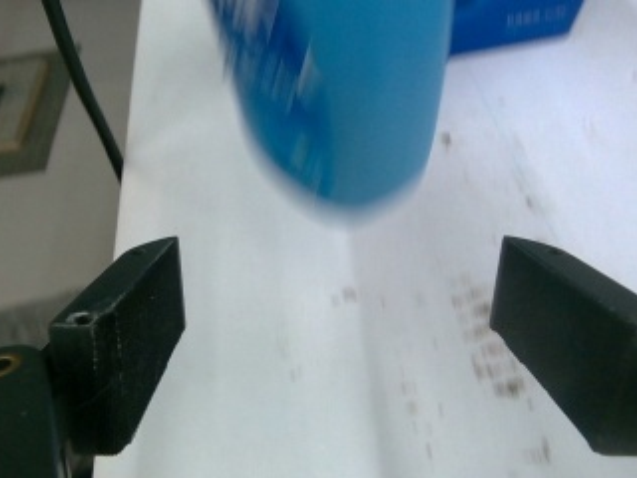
Euclidean distance the point at (x=118, y=289) to the point at (x=626, y=104) (centimeters): 37.9
the point at (x=60, y=389) / the point at (x=2, y=128) distance (centimeters): 181.4
the point at (x=277, y=140) ↔ the point at (x=353, y=52) distance (centimeters): 2.8
distance camera to the point at (x=60, y=389) (centimeters): 6.4
nearest pick (the point at (x=353, y=52), the point at (x=2, y=128)): point at (x=353, y=52)
the point at (x=118, y=289) depth value (centimeters): 7.2
